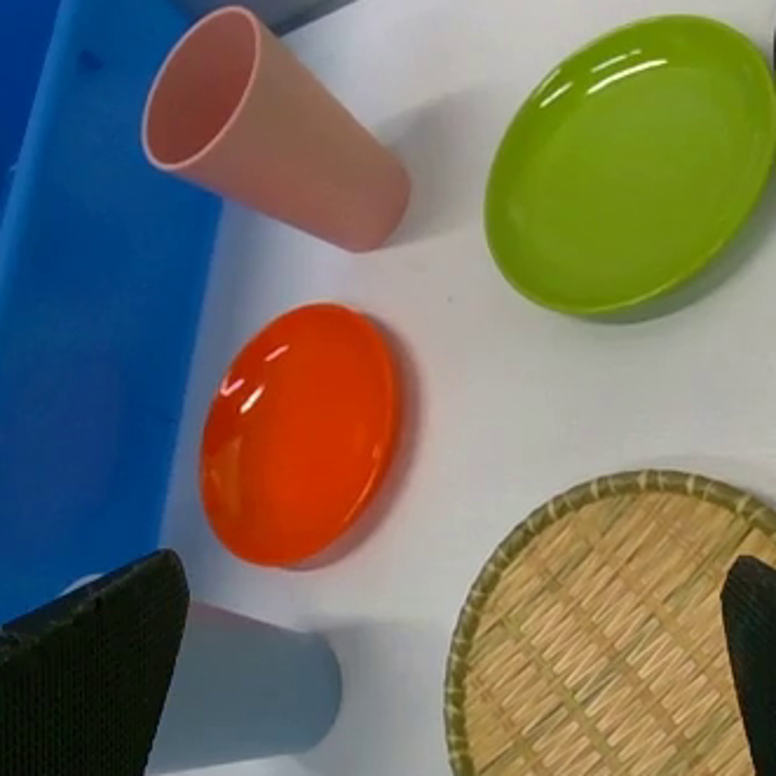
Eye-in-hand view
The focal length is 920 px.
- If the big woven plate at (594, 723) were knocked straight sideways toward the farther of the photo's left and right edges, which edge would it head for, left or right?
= left
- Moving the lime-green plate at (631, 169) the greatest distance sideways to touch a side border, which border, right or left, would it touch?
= left
